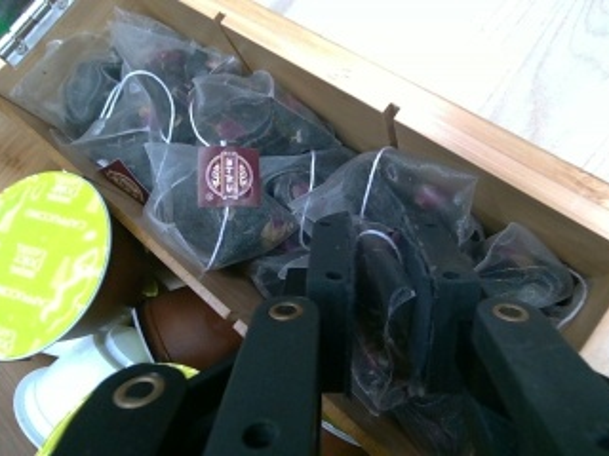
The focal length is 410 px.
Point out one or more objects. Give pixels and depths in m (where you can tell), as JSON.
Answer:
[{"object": "maroon tag", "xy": [229, 177], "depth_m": 0.138}, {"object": "green lid", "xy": [27, 261], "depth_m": 0.120}, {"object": "dark tea bag", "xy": [385, 304]}]

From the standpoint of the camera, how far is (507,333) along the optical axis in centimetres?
6.1

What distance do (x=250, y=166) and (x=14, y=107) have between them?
0.314 feet

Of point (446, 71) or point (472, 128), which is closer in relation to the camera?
point (472, 128)

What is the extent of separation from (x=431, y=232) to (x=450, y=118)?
35 millimetres

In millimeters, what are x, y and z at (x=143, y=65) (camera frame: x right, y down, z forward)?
(-59, -60, 157)

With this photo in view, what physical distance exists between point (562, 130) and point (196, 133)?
150mm

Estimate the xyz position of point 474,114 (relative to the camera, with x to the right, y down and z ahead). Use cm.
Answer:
(4.4, -2.9, 10.3)

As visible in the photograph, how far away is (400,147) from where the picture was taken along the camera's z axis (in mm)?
121

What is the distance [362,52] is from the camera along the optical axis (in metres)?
0.210

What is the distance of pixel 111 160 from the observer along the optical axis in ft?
0.500

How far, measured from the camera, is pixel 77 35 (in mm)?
174

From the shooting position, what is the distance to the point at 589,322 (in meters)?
0.088

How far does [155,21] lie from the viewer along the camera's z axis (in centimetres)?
16.8

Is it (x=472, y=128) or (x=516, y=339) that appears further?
(x=472, y=128)

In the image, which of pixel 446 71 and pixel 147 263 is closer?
pixel 147 263

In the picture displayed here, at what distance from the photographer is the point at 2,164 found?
185 millimetres

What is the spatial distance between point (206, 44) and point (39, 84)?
6.5 centimetres
